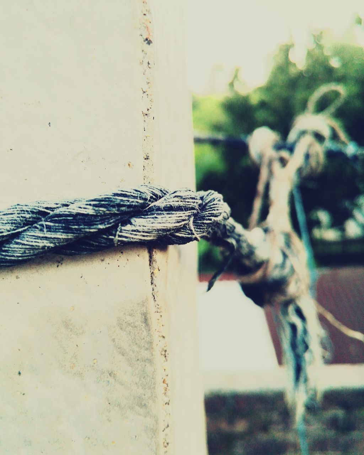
> Can you tell how far the loop of rope is from the camera in metres?
0.348 metres
